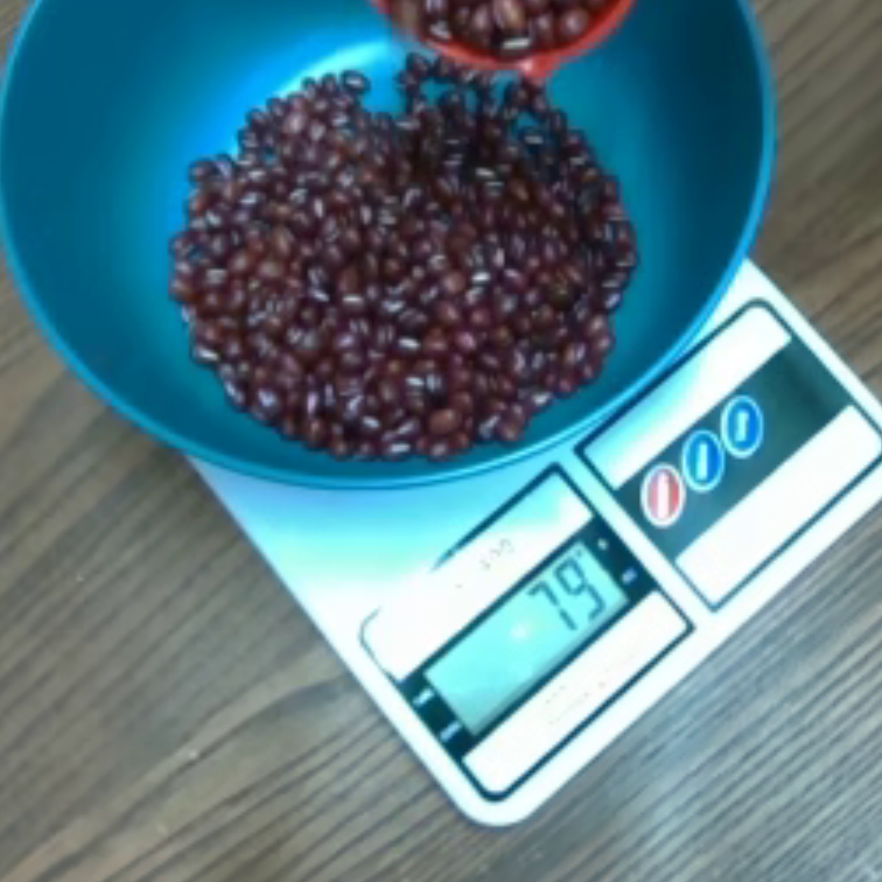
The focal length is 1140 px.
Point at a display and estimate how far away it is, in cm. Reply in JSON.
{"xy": [561, 607], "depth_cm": 29.2}
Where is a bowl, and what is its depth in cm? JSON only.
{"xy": [197, 8], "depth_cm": 29.1}
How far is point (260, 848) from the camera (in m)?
0.291
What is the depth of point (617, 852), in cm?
28.9
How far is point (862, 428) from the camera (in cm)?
30.6
